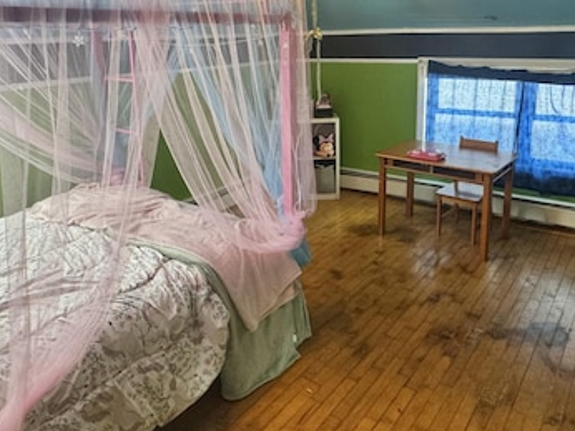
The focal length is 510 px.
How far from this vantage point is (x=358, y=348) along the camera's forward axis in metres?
2.92

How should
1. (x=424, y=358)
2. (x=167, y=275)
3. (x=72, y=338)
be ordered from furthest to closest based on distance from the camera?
(x=424, y=358), (x=167, y=275), (x=72, y=338)

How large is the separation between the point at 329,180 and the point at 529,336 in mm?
2731

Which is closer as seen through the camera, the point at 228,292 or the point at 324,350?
the point at 228,292

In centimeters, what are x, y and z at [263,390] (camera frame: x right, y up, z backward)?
(-11, -84, -265)

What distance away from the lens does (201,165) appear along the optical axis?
226cm

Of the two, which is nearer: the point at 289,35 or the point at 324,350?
the point at 289,35

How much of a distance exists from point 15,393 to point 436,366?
1.94 meters

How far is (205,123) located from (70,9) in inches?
31.8

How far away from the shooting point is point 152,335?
2.16 metres

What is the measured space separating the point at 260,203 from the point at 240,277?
362mm

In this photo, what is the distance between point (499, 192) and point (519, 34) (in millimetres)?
1385

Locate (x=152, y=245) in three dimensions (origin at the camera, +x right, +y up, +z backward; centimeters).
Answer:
(-65, -13, -252)

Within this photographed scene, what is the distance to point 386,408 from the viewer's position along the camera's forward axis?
2494 mm

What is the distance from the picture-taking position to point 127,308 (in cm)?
211

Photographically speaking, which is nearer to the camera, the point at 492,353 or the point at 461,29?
the point at 492,353

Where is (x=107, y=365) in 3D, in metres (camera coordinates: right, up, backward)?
(-0.67, -0.54, -2.02)

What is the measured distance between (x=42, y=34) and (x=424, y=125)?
12.9 ft

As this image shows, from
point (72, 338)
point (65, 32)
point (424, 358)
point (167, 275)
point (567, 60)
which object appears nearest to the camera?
point (65, 32)

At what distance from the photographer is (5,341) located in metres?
1.88

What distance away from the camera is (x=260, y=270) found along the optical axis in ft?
8.41

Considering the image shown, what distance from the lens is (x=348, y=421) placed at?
95.7 inches

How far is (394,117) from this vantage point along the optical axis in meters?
5.01
